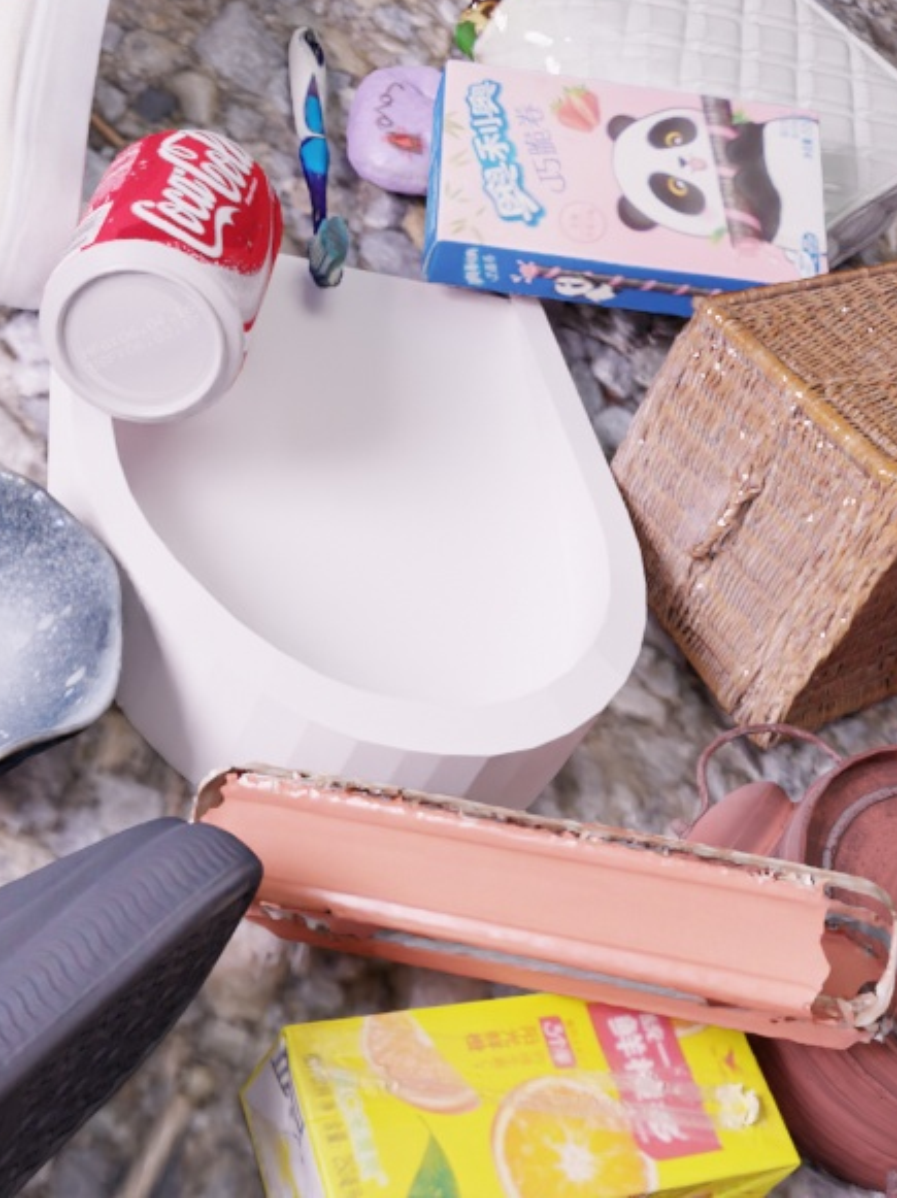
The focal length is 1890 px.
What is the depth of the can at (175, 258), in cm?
60.7
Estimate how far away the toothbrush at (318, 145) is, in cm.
75.9
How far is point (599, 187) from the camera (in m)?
0.72
